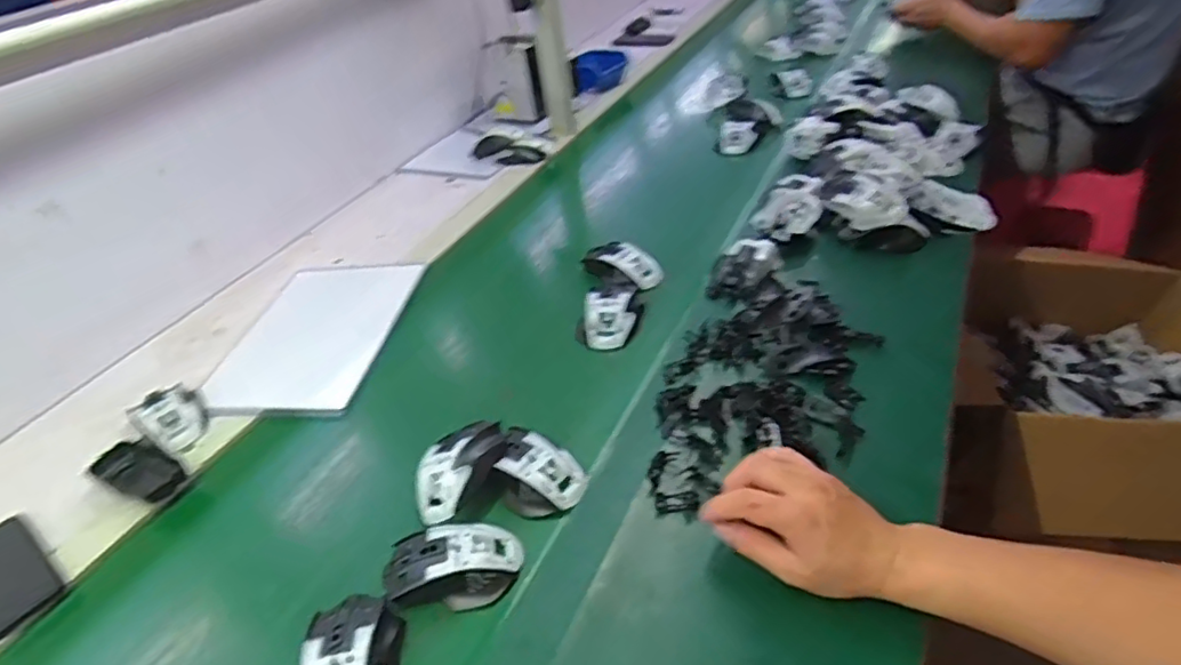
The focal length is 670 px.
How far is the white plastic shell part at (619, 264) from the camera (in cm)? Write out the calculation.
Edge pixels: (586, 251), (664, 275)
Actual span ≈ 11.1 cm
Span in pixels = sqrt((664 - 586)^2 + (275 - 251)^2) = 82 px
Distance = focal length * actual span / span in pixels = 670 * 11.1 / 82 = 90.7 cm
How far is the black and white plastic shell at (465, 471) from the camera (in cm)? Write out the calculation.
Edge pixels: (498, 421), (419, 517)
Actual span ≈ 12.0 cm
Span in pixels = sqrt((498 - 419)^2 + (517 - 421)^2) = 124 px
Distance = focal length * actual span / span in pixels = 670 * 12.0 / 124 = 64.8 cm
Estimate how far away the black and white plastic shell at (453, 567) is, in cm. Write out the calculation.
Edge pixels: (385, 566), (522, 565)
Actual span ≈ 12.1 cm
Span in pixels = sqrt((522 - 385)^2 + (566 - 565)^2) = 137 px
Distance = focal length * actual span / span in pixels = 670 * 12.1 / 137 = 59.2 cm
